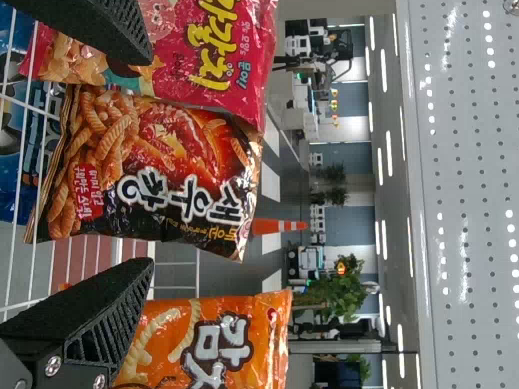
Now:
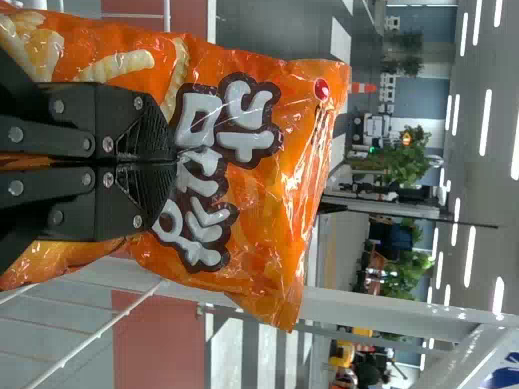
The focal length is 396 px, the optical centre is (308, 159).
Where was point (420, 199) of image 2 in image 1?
[360, 333]
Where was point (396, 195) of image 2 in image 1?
[337, 332]
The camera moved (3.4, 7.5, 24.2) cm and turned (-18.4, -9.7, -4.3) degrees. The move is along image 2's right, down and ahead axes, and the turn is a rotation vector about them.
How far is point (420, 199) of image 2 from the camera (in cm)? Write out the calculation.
In image 1: (360, 333)
Lens distortion: small
Corrected for the turn = (360, 333) rotated by (18.4, 9.7, 4.3) degrees = (415, 205)
Parallax in y = 205 − 199 = 6 px, too small to triangulate
Estimated depth ≈ 318.4 cm
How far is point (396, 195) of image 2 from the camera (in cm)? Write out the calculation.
In image 1: (337, 332)
Lens distortion: small
Corrected for the turn = (337, 332) rotated by (18.4, 9.7, 4.3) degrees = (393, 201)
Parallax in y = 201 − 195 = 6 px, too small to triangulate
Estimated depth ≈ 322.9 cm
